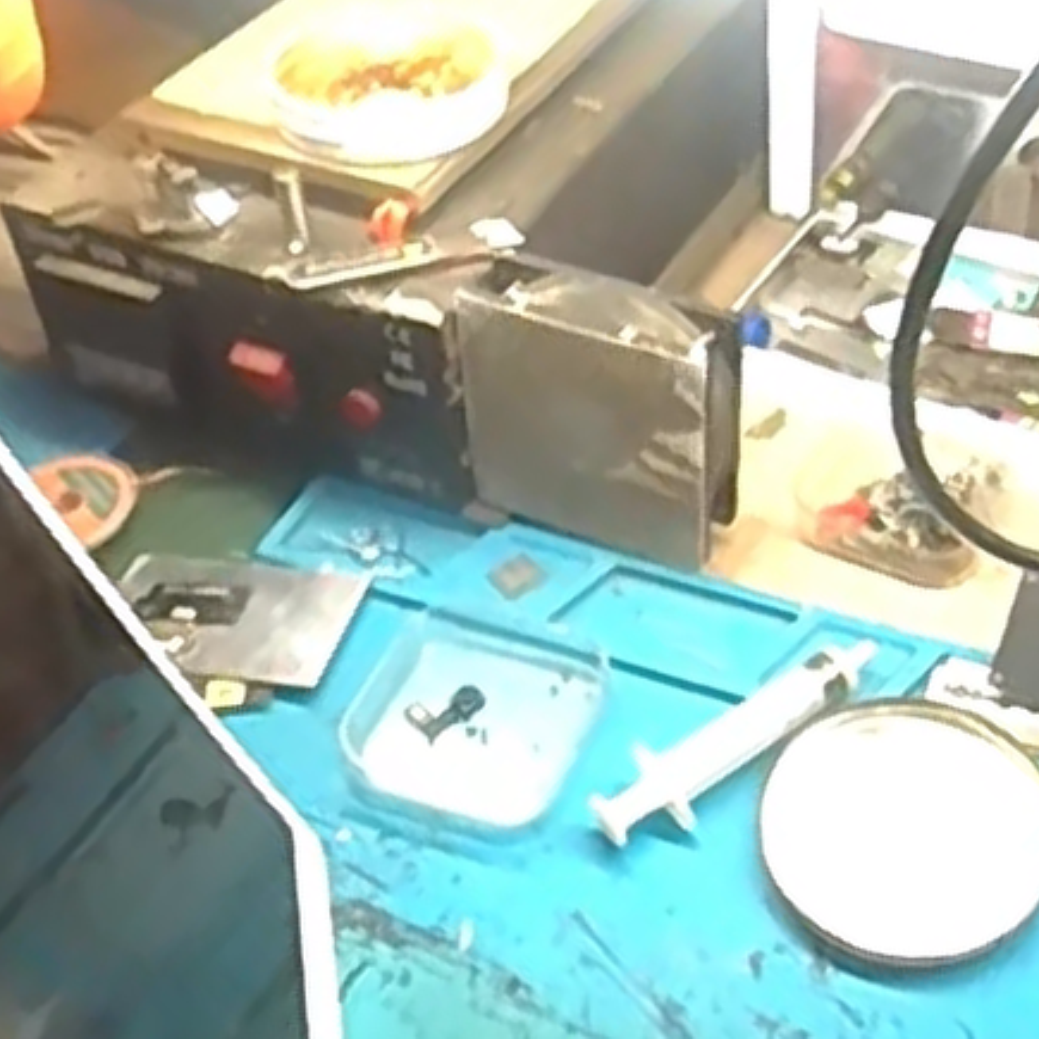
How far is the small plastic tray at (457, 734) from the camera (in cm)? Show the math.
Endpoints: (361, 685), (579, 758)
True size ≈ 6.5 cm
Size in the image = √((579 − 361)² + (758 − 685)²) = 230 px
Focal length ≈ 1580 px
Distance from the camera = focal length × true size ÷ size in the image = 1580 × 6.5 ÷ 230 = 44.7 cm
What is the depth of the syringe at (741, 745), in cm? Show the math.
Endpoints: (617, 848), (860, 641)
True size ≈ 8.8 cm
Size in the image = √((860 − 617)² + (848 − 641)²) = 319 px
Distance from the camera = focal length × true size ÷ size in the image = 1580 × 8.8 ÷ 319 = 43.6 cm
